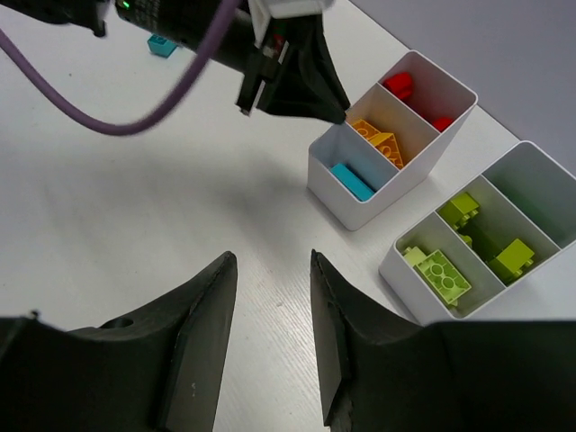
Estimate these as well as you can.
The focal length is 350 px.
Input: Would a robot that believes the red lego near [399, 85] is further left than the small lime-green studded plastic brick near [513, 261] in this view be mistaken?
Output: no
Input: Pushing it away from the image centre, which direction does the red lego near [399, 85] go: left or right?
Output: right
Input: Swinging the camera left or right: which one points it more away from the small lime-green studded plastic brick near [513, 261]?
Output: left
